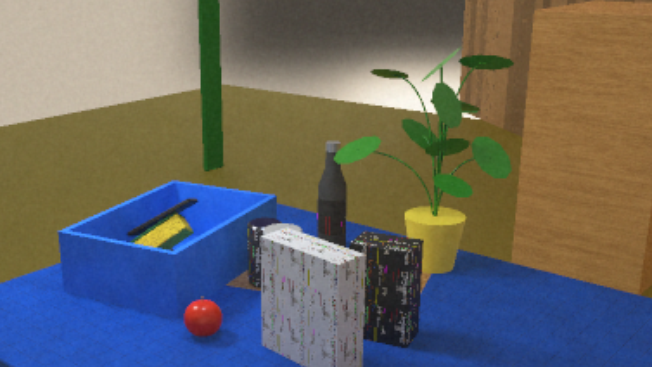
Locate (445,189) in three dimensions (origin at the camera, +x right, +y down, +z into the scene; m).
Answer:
(0.217, 0.014, 1.526)

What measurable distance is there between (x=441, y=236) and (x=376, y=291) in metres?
0.315

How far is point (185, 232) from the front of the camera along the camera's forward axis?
1584 millimetres

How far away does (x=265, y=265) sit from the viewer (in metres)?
1.261

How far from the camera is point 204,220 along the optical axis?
177.3cm

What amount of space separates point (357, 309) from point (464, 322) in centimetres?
28.7

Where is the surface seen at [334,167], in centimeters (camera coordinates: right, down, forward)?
(1.6, -3.1, 167.5)

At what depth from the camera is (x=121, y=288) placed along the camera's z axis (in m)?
1.431

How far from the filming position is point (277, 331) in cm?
127.2

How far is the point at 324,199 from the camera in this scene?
5.527ft

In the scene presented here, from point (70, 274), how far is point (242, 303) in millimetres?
331

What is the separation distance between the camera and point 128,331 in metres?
1.342

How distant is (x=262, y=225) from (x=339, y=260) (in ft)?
1.210

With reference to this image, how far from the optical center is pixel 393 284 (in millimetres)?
1291

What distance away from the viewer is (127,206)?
1.628 metres

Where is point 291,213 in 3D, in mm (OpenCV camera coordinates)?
(-84, 75, 1960)
